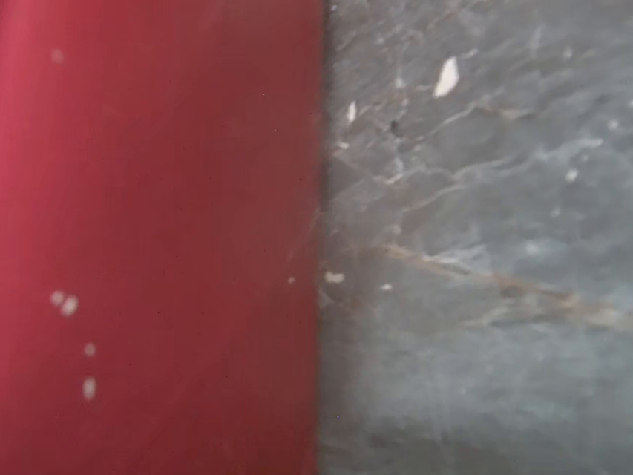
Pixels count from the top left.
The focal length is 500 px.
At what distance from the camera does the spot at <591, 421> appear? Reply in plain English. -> In this image, the depth of the spot at <591, 421> is roughly 8.5 centimeters.
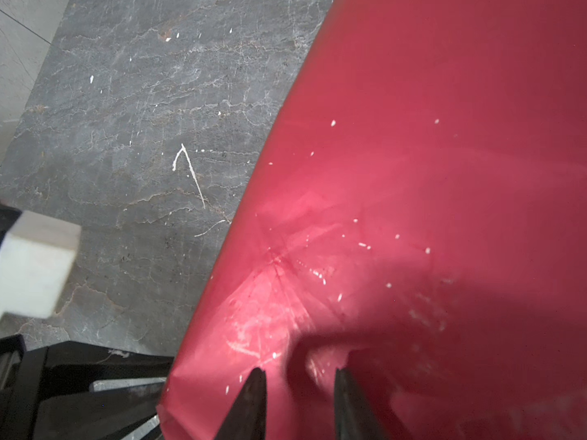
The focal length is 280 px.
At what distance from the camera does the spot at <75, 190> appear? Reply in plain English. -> In this image, the depth of the spot at <75, 190> is roughly 32.5 centimeters.
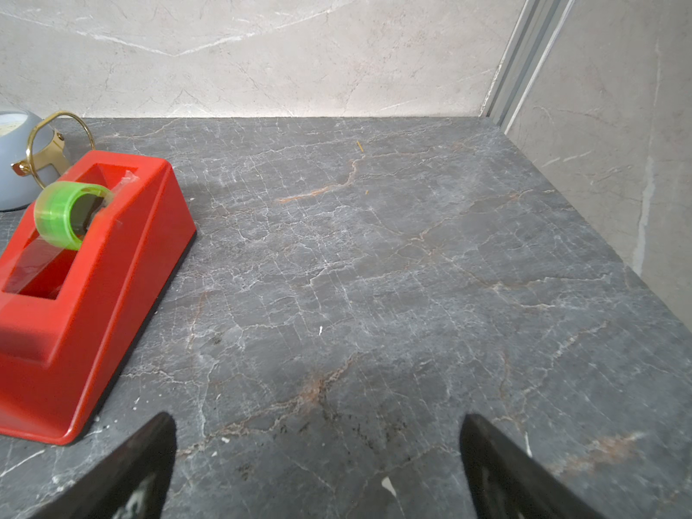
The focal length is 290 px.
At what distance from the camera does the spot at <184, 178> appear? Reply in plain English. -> In this image, the depth of the spot at <184, 178> is roughly 28.4 centimeters.
